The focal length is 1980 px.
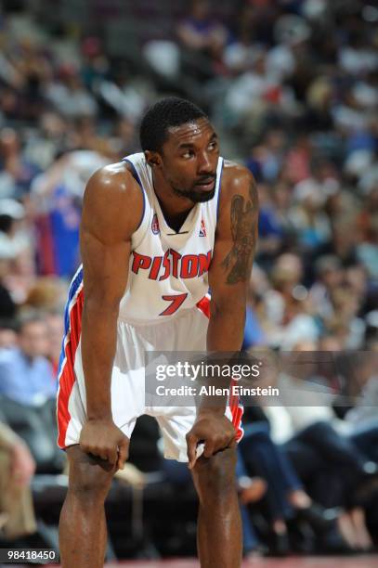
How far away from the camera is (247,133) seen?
23.7m

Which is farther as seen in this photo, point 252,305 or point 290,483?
point 252,305

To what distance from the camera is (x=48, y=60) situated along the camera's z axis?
22.5m

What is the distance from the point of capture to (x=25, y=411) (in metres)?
11.3

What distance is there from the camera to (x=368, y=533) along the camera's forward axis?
1268 centimetres

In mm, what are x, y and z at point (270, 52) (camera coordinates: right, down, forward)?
(1059, -3002, 25703)

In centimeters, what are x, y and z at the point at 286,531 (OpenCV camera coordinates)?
(60, 153, 1227)

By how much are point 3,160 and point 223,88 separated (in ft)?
24.5

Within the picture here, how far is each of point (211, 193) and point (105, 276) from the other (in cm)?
45

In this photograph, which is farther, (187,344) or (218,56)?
(218,56)

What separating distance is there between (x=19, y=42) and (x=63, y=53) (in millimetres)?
1614

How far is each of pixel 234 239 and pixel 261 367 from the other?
457mm

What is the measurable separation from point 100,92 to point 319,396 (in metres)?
15.6

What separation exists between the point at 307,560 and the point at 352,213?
8.62 m

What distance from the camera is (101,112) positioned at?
22.6 meters

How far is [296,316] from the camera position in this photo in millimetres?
15125

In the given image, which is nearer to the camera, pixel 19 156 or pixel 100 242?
pixel 100 242

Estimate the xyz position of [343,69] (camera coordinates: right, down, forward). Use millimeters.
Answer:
(1988, -2772, 25578)

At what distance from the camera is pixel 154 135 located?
6.71 metres

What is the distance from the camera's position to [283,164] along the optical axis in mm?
21281

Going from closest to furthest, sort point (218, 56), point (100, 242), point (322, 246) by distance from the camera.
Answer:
point (100, 242), point (322, 246), point (218, 56)

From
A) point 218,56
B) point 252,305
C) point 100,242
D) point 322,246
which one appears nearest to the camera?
point 100,242

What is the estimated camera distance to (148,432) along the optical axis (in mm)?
12008
